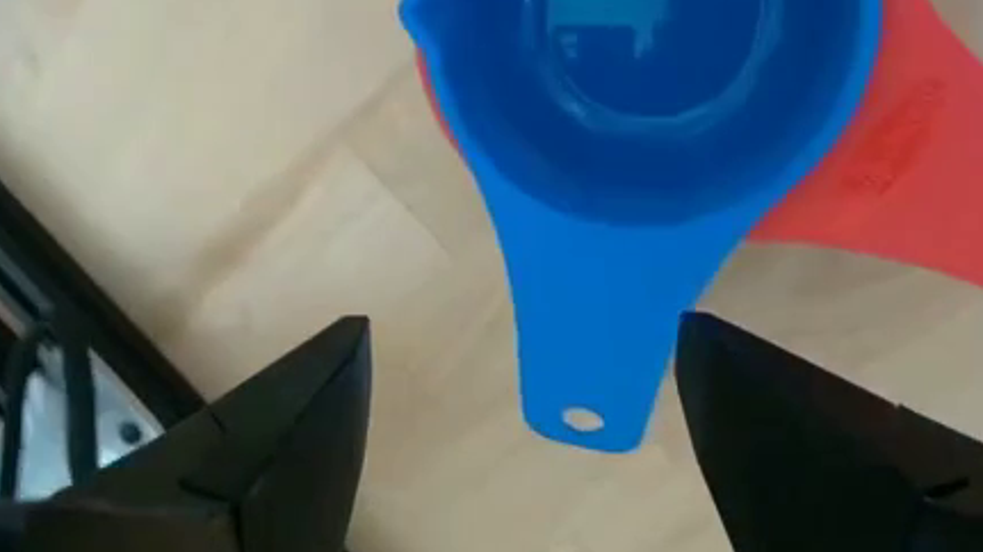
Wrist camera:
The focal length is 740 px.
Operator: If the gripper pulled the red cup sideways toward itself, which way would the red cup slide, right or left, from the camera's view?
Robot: left
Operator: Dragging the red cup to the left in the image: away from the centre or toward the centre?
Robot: toward the centre
